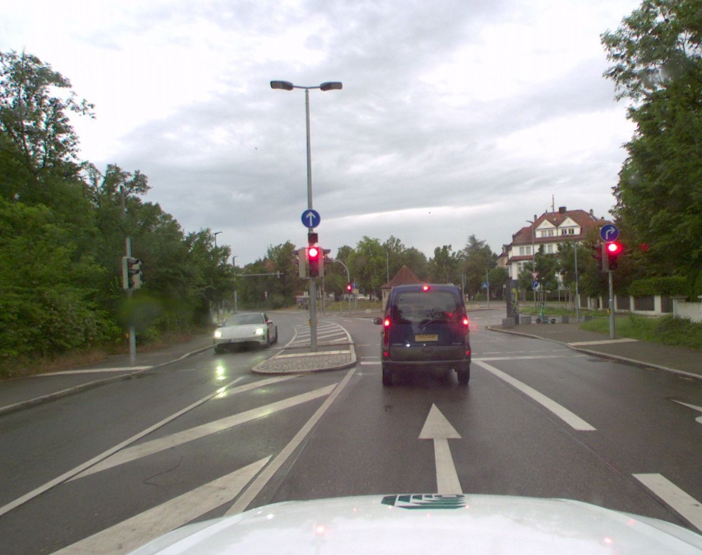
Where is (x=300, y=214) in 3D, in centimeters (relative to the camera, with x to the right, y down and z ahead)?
(-139, -188, 1598)

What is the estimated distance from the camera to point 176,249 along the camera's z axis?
26.1 meters

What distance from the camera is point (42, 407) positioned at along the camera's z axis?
9678 millimetres

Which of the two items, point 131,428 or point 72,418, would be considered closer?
point 131,428

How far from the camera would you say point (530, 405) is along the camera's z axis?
6.99 m

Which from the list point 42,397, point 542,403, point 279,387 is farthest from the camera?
point 42,397

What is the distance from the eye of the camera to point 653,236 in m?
15.7

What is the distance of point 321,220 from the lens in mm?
15963

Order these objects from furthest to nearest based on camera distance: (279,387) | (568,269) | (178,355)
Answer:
(568,269), (178,355), (279,387)

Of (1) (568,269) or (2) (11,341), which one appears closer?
(2) (11,341)

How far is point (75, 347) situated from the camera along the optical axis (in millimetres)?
18069

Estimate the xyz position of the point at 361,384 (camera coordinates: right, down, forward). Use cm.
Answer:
(27, 195, 941)

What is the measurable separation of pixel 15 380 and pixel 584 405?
14652 millimetres

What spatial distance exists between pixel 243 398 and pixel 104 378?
18.7ft

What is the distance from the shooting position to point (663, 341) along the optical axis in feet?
44.9

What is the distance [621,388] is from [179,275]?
22566 mm

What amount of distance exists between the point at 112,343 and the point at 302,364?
13.0 metres

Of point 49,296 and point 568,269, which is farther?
point 568,269

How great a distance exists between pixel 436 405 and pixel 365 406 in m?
1.03

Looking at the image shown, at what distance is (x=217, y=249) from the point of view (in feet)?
144

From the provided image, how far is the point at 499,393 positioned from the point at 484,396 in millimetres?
266

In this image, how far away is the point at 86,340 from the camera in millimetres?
19357

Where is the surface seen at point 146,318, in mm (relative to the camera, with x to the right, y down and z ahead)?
(-8270, 1726, 22460)
